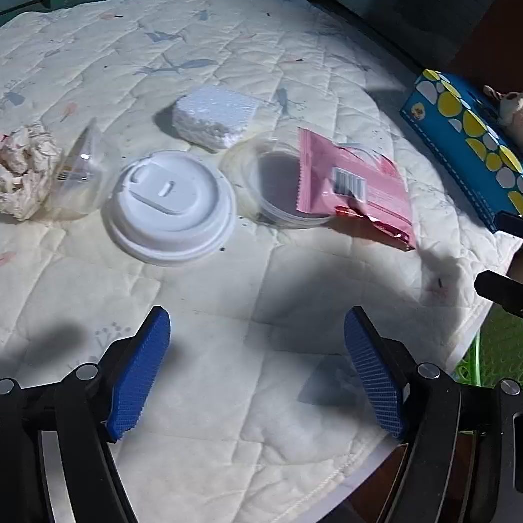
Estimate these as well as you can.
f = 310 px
Leaving out the nearer of the crumpled paper wad and the foam block at (216, 118) to the camera, is the foam block at (216, 118) the one left?
=> yes
If the foam block at (216, 118) and the pink wrapper got mixed up and traded places, where would the pink wrapper sit relative to the foam block at (216, 118) afterward, left or right?
=> left
If the camera panned left, would the pink wrapper's distance from the centre of the view grow?
=> yes
Sweeping the crumpled paper wad closer to the foam block at (216, 118): fingers go on which side of the crumpled paper wad, left or right, in the camera view?
=> left
In the camera image, which one lacks the other on its left side: the crumpled paper wad or the white cup lid?
=> the crumpled paper wad
Should the camera pan left to bring the white cup lid to the centre of the shot?
=> yes
